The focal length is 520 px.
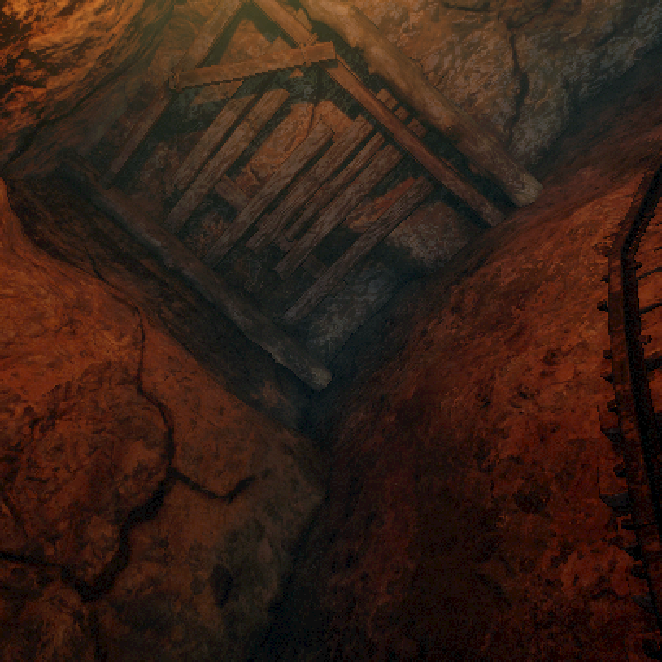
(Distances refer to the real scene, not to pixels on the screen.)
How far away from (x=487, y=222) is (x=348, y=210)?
1.60 meters

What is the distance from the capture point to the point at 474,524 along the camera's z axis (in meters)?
3.48

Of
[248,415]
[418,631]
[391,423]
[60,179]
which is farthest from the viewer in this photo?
[60,179]

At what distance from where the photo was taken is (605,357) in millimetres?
3318

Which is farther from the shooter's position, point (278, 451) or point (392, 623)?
point (278, 451)

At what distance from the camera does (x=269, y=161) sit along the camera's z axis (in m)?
6.48

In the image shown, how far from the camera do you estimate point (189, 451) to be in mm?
4615

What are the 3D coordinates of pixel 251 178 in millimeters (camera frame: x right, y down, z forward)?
(-1073, -2030, 6632)

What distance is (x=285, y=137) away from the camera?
6.38 meters

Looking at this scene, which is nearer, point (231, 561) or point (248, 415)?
point (231, 561)

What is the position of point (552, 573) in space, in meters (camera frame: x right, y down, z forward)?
(1.06, 1.18, 2.88)

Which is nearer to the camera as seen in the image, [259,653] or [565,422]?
[565,422]

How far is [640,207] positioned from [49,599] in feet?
15.6

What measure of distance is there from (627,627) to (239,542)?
113 inches

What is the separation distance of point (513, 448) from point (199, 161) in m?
4.86

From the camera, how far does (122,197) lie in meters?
6.36

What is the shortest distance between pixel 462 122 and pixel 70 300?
4494 mm

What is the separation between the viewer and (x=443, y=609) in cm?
323

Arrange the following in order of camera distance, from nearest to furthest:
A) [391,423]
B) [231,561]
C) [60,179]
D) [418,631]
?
[418,631] → [231,561] → [391,423] → [60,179]

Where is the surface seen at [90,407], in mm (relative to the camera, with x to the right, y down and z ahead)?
(-1967, 615, 4049)

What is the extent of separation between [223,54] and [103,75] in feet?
5.41

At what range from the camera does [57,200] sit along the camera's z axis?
5900mm

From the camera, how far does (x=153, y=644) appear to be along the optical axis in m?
3.56
